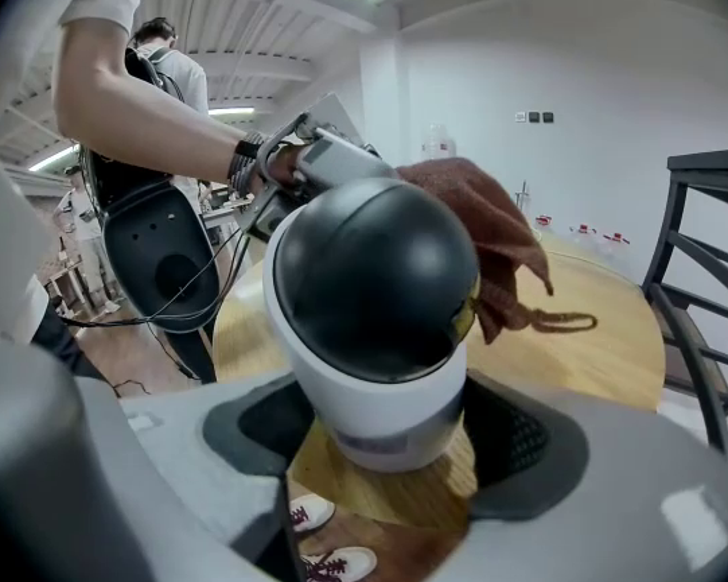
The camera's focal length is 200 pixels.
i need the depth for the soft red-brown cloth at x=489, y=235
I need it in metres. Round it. 0.08 metres
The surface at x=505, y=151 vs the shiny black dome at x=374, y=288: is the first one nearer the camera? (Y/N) N
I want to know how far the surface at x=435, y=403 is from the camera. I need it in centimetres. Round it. 6 centimetres
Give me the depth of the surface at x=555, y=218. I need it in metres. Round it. 1.12 metres
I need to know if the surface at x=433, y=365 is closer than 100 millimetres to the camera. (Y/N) Y
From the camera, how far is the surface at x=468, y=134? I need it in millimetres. 1284 millimetres
